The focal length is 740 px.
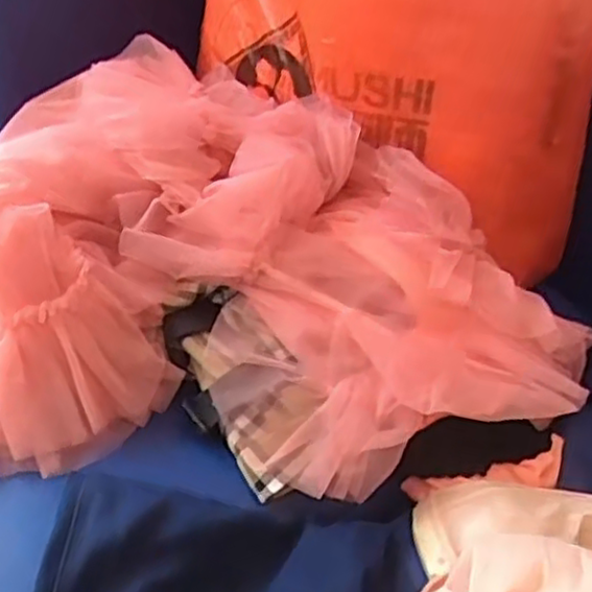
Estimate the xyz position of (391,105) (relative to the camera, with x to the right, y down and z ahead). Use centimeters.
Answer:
(7.7, -15.7, 62.4)

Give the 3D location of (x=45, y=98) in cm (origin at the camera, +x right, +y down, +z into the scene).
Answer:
(-24.5, -19.4, 70.2)

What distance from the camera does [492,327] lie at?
0.563 metres

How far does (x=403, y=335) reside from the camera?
1.765 feet

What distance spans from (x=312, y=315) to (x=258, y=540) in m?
0.162

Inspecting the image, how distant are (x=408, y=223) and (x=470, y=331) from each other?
0.094 metres

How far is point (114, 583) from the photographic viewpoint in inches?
17.51

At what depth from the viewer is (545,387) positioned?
55.1 cm

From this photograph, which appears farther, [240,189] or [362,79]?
[362,79]

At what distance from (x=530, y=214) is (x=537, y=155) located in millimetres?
77

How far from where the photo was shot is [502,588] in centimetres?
46.7

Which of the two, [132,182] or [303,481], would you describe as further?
[132,182]

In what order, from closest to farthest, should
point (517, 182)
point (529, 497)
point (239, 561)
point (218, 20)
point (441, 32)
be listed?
point (239, 561)
point (529, 497)
point (441, 32)
point (517, 182)
point (218, 20)

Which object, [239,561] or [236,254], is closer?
[239,561]

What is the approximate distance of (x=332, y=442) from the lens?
524 millimetres

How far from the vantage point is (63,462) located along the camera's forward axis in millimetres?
505

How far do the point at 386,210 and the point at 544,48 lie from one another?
18.4 cm

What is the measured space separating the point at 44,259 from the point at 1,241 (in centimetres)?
3.2

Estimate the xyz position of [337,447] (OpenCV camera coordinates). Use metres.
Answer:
(0.028, 0.106, 0.523)

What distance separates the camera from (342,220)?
603 millimetres

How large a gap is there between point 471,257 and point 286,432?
0.664 ft

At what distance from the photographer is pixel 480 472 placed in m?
0.578

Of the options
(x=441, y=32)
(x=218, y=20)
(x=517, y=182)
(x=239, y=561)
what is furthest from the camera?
(x=218, y=20)
